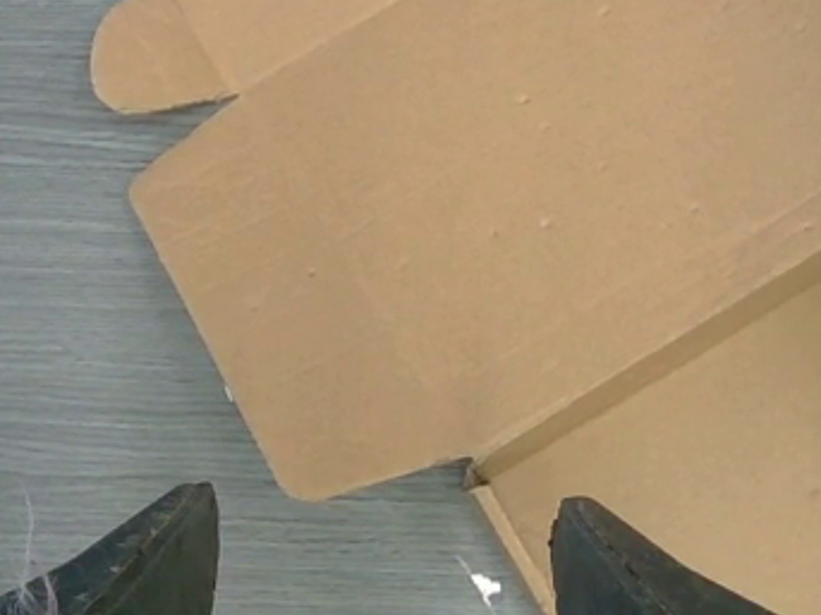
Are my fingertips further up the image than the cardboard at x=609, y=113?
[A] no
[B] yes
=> [A] no
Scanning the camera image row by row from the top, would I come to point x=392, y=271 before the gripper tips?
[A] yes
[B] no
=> [A] yes
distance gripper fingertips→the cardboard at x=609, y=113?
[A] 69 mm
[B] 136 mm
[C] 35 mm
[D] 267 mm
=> [D] 267 mm
